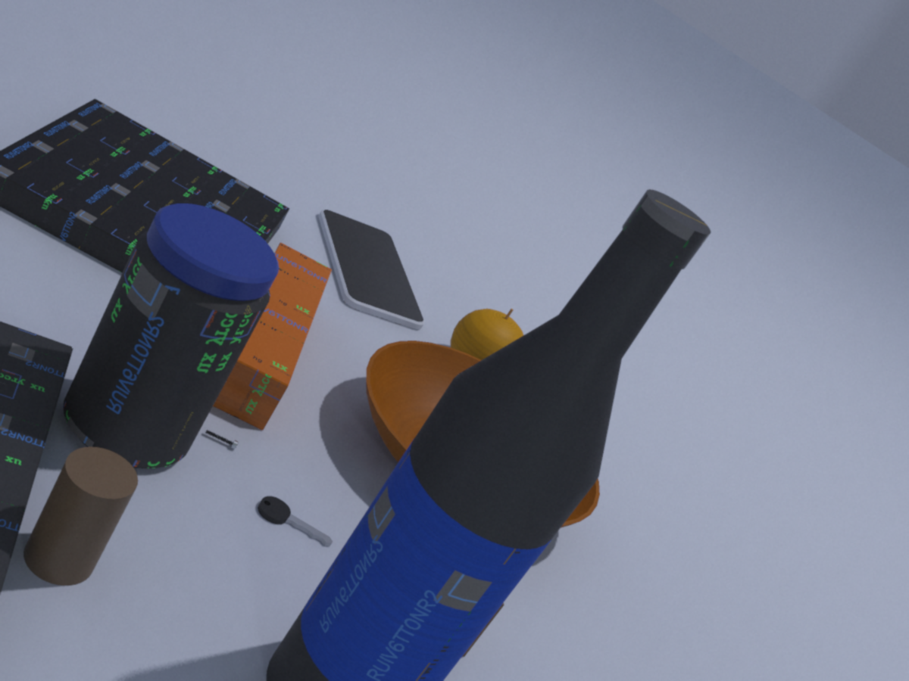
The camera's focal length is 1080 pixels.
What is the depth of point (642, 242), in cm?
41.5
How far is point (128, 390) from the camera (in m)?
0.572
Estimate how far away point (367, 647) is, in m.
0.483
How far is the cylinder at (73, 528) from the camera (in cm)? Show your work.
Actual span ≈ 6.8 cm
Opposite edges: (47, 581), (112, 452)
Span in pixels = √((112 − 47)² + (581 − 452)²) = 144 px
Distance = focal length × actual span / span in pixels = 1080 × 6.8 / 144 = 51.0 cm
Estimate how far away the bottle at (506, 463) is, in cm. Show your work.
Actual span ≈ 7.3 cm
Opposite edges: (430, 413), (574, 508)
Span in pixels = √((574 − 430)² + (508 − 413)²) = 173 px
Distance = focal length × actual span / span in pixels = 1080 × 7.3 / 173 = 45.6 cm
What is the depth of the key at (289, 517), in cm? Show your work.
Actual span ≈ 4.7 cm
Opposite edges: (260, 503), (330, 538)
Span in pixels = √((330 − 260)² + (538 − 503)²) = 78 px
Distance = focal length × actual span / span in pixels = 1080 × 4.7 / 78 = 65.1 cm
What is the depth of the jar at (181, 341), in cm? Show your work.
Actual span ≈ 7.3 cm
Opposite edges: (106, 307), (233, 365)
Span in pixels = √((233 − 106)² + (365 − 307)²) = 140 px
Distance = focal length × actual span / span in pixels = 1080 × 7.3 / 140 = 56.3 cm
